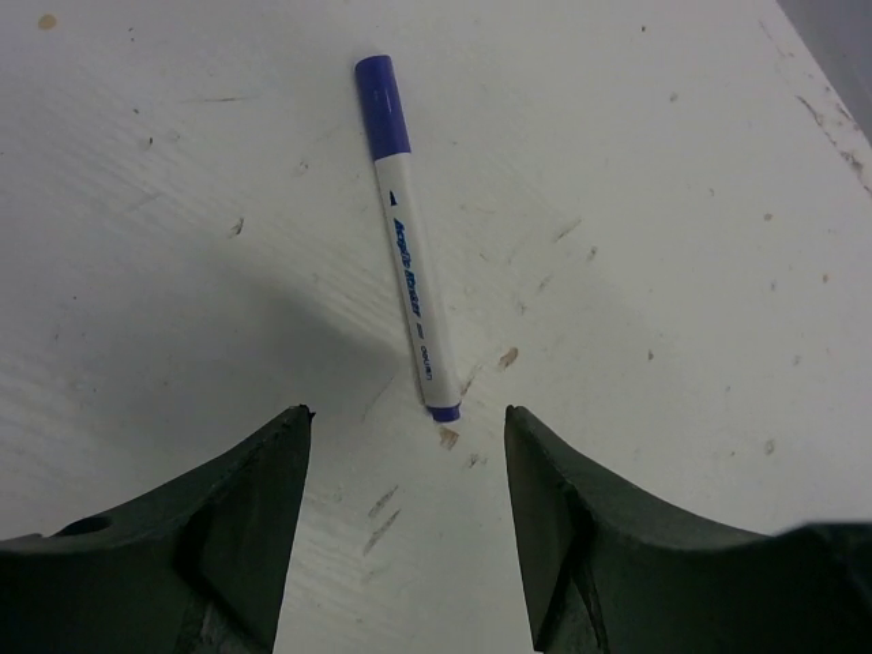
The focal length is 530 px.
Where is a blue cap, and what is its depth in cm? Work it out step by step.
Location: (376, 85)
Opposite edges: (371, 58), (391, 154)
Size in pixels = √((391 − 371)² + (154 − 58)²) = 98 px
Actual size ≈ 3.0 cm
Depth = focal length × actual size ÷ size in pixels = 530 × 3.0 ÷ 98 = 16.2 cm
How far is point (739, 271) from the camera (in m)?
0.245
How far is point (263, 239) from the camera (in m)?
0.165
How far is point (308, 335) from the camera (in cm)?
17.4
